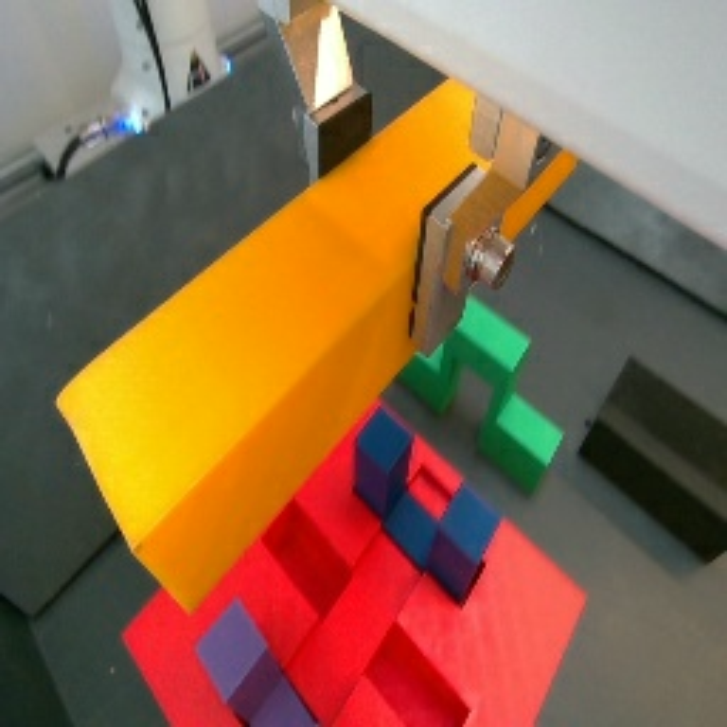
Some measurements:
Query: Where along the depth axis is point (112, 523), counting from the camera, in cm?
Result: 38 cm
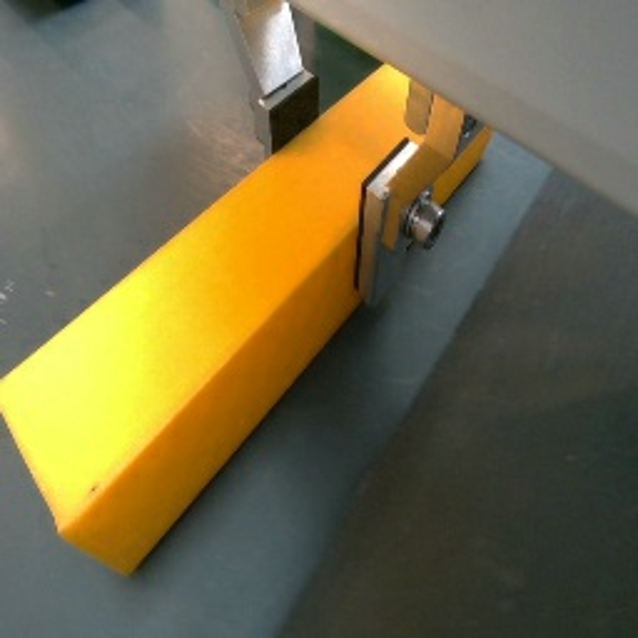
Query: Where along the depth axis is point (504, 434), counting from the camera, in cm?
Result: 10 cm
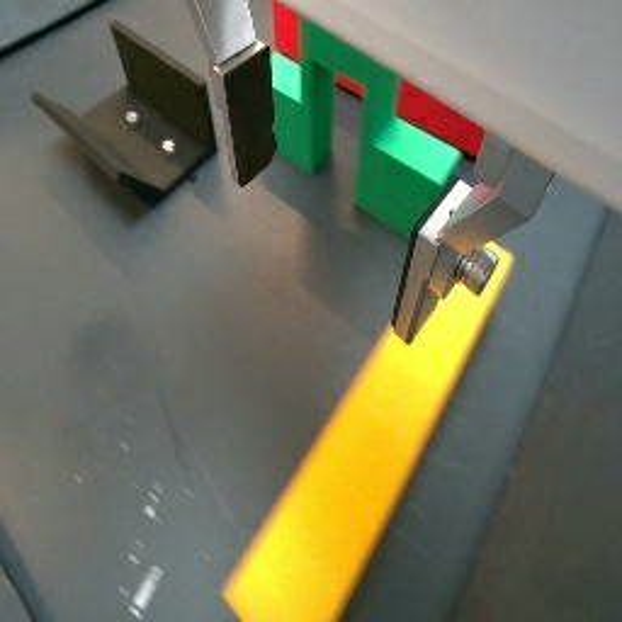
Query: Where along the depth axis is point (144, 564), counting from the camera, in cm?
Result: 18 cm
